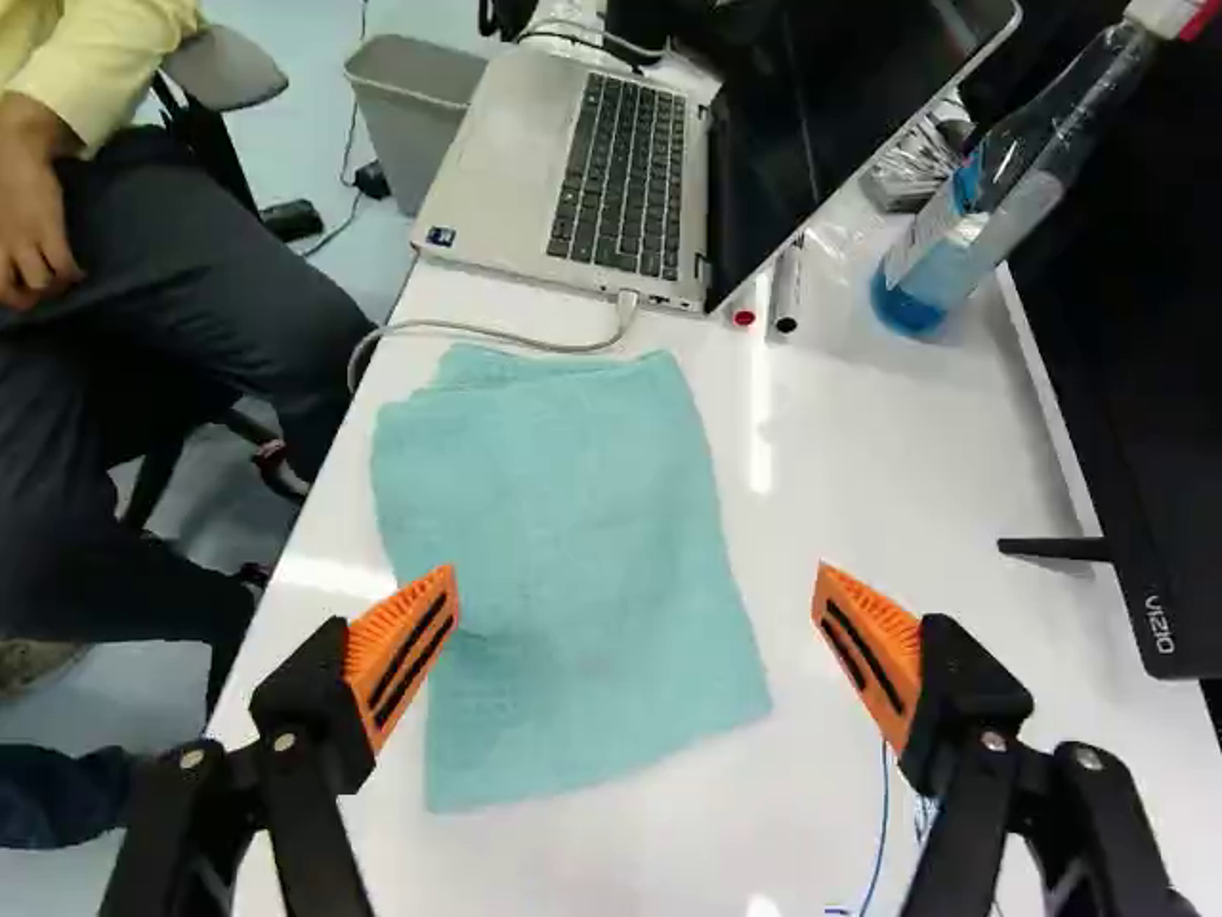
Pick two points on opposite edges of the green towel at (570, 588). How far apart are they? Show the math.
Physical size ~ 24.7 cm
Opposite edges: (529, 358), (604, 780)
Apparent size = sqrt((604 - 529)**2 + (780 - 358)**2) = 429 px
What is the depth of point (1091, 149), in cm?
29.1
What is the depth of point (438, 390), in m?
0.281
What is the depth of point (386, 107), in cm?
109.4
